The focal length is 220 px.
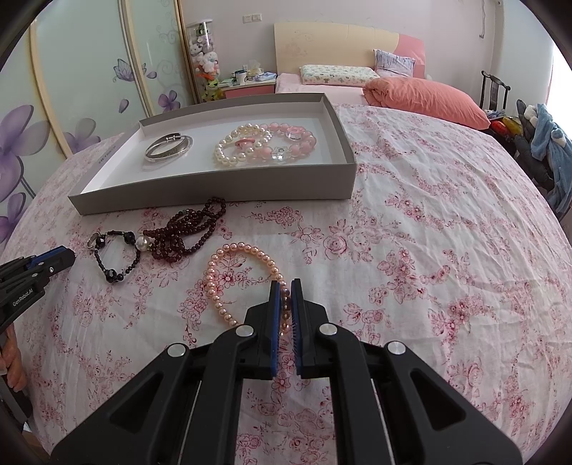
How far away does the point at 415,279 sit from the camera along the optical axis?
0.125 m

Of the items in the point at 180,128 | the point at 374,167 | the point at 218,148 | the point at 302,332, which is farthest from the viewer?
the point at 180,128

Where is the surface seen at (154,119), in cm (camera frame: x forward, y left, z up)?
(30.1, 23.0, 19.8)

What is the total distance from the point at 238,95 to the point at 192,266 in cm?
194.9

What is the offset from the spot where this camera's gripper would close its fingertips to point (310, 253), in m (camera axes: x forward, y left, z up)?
(0.016, -0.015, 0.023)

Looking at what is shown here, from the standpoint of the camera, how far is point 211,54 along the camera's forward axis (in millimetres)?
1437

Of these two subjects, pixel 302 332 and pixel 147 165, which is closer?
pixel 302 332

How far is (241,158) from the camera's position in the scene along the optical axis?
0.204 m

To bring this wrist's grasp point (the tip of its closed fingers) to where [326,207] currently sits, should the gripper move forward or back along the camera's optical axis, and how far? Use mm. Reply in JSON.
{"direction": "forward", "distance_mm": 41}

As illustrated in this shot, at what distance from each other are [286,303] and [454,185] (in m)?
0.214

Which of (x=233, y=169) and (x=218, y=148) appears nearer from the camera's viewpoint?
(x=233, y=169)

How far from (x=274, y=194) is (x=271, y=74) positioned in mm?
2013

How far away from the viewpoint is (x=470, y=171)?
0.669ft

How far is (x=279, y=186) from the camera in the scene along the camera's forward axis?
16.4 centimetres

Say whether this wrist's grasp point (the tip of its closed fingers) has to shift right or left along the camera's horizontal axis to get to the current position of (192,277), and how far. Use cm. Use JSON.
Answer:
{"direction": "left", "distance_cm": 6.4}

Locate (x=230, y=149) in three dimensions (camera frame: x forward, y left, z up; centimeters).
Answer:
(23.4, 6.3, 9.4)

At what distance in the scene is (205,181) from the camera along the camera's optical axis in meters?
0.159

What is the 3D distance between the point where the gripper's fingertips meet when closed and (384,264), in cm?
6.6

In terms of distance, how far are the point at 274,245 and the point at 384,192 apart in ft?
0.356

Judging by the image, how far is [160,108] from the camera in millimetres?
1335

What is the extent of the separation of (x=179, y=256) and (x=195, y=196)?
0.179ft

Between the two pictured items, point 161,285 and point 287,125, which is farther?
point 287,125

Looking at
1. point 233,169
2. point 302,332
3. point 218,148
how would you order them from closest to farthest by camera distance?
1. point 302,332
2. point 233,169
3. point 218,148

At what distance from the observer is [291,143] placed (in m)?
0.231

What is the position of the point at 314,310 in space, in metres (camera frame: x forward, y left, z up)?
(0.092, -0.012, -0.034)

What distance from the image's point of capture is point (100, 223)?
18.2 cm

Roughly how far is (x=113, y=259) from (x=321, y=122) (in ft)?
0.947
